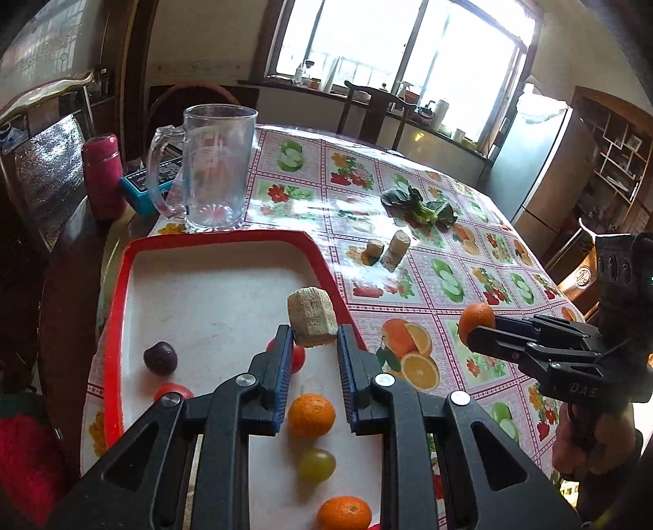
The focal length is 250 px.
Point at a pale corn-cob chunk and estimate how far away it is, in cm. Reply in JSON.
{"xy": [311, 316], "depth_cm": 12.4}
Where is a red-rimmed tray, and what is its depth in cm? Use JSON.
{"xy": [123, 310], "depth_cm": 17.4}
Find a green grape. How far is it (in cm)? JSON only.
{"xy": [316, 465], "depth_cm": 12.9}
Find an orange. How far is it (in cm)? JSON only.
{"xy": [476, 316], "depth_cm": 14.9}
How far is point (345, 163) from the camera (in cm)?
47.1
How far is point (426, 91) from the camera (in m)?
1.329
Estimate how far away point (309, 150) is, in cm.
45.4
